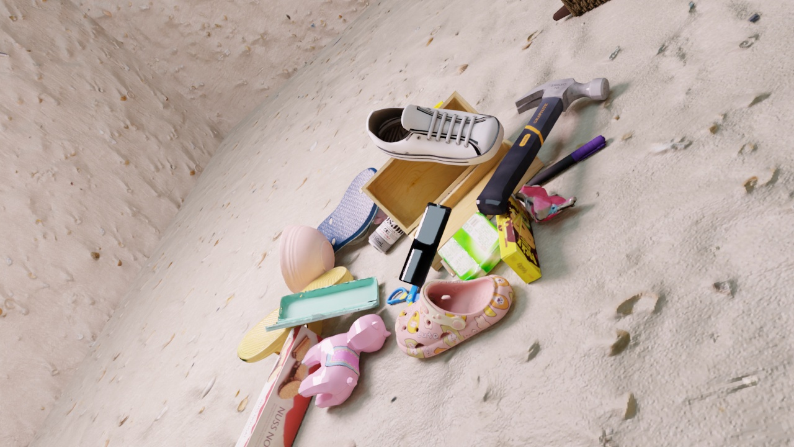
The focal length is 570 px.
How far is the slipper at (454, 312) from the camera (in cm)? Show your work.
Edges: (396, 341), (507, 281)
Real size parallel to the image plane: about 17.8 cm
Size in pixels = sqrt((507 - 396)^2 + (341 - 281)^2) = 126 px
Depth = focal length * real size / size in pixels = 570 * 17.8 / 126 = 80.5 cm
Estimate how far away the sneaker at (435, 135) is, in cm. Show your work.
Edges: (366, 127), (501, 143)
Real size parallel to the image plane: about 22.8 cm
Size in pixels = sqrt((501 - 366)^2 + (143 - 127)^2) = 136 px
Depth = focal length * real size / size in pixels = 570 * 22.8 / 136 = 95.6 cm
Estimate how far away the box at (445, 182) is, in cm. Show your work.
Edges: (474, 109), (379, 209)
Real size parallel to the image plane: about 24.4 cm
Size in pixels = sqrt((474 - 379)^2 + (209 - 109)^2) = 138 px
Depth = focal length * real size / size in pixels = 570 * 24.4 / 138 = 100.8 cm
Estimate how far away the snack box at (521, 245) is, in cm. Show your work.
Edges: (510, 196), (528, 284)
Real size parallel to the image plane: about 12.6 cm
Size in pixels = sqrt((528 - 510)^2 + (284 - 196)^2) = 90 px
Depth = focal length * real size / size in pixels = 570 * 12.6 / 90 = 79.8 cm
